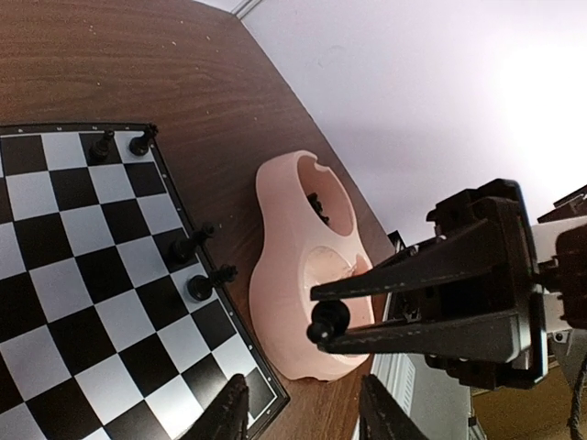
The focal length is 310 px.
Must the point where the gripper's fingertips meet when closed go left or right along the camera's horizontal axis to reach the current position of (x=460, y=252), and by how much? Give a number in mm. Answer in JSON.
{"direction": "right", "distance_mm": 61}

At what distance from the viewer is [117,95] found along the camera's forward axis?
9.81 inches

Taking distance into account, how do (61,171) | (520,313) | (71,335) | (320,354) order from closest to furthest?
(520,313) < (71,335) < (61,171) < (320,354)

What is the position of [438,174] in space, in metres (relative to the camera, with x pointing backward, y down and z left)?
(-0.675, -0.129, -0.323)

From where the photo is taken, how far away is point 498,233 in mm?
111

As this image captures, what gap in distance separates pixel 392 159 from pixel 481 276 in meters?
0.627

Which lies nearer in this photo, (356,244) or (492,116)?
(356,244)

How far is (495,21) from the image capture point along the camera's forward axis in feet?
1.596

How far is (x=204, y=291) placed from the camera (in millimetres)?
212

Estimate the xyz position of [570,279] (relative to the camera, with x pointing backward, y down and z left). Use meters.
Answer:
(-0.081, 0.018, -0.096)

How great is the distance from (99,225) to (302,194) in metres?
0.220

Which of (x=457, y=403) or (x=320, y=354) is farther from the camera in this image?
(x=457, y=403)

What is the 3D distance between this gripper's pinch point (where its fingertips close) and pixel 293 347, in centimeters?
17.1

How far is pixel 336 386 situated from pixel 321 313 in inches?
10.14

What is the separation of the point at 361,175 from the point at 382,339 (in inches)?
26.51

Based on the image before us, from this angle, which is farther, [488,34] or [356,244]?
[488,34]

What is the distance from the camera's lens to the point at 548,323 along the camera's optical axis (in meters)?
0.107

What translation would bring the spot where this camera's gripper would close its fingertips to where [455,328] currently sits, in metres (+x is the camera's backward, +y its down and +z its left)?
(-0.009, -0.016, -0.056)

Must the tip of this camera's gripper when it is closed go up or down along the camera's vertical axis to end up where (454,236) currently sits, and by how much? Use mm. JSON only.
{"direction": "up", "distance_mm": 50}

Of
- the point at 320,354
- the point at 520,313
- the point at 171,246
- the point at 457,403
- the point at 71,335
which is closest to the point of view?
the point at 520,313

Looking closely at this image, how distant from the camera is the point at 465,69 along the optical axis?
0.560 m

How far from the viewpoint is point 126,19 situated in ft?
0.976

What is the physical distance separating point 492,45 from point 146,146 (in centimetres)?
70.8

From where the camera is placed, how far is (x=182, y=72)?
35.3 cm

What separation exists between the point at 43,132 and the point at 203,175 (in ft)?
0.552

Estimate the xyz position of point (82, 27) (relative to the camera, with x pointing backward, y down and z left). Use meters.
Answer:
(-0.232, -0.224, 0.244)

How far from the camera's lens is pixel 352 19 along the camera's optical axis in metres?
0.602
